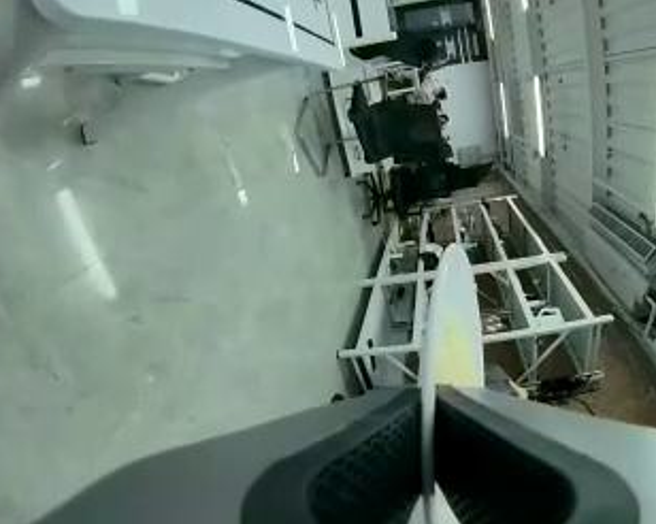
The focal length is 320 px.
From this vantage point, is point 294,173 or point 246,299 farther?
point 294,173

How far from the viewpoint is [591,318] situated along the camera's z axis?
1.657 meters

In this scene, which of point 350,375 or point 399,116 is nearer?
point 399,116

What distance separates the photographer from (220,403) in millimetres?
1229

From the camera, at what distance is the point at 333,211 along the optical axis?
8.567ft

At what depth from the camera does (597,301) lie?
243.6cm

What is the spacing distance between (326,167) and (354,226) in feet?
2.316

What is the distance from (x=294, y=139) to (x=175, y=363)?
155.5cm

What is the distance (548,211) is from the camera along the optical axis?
3796 mm

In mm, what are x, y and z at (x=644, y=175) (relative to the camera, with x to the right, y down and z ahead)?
(2799, -758, 1931)

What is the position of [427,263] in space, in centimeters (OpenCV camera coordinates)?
(98.8, 1.9, 315.2)

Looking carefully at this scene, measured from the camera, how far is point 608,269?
2456 mm

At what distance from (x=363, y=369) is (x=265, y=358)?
99.5cm

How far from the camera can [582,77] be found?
254.9cm

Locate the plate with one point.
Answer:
(444, 309)

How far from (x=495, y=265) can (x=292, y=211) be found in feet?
6.037

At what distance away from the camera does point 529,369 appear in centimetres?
196.1

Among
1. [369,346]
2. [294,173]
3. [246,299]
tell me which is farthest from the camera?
[369,346]
